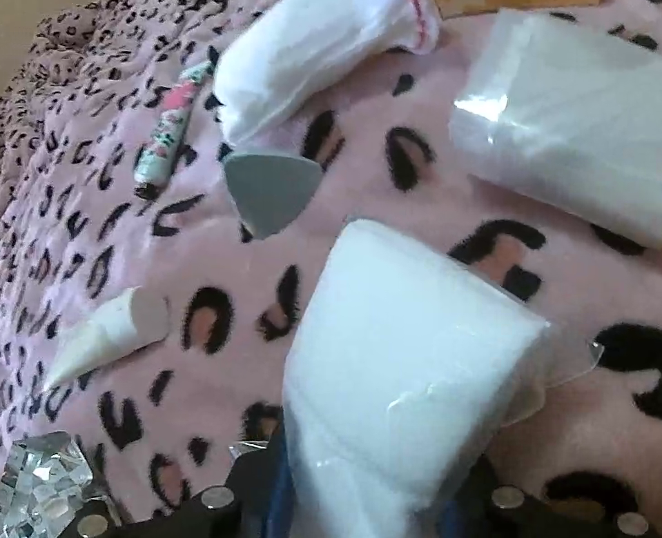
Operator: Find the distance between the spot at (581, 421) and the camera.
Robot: 10.1 centimetres
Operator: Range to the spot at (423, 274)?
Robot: 9.3 centimetres
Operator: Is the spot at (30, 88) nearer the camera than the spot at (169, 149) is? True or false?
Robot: false
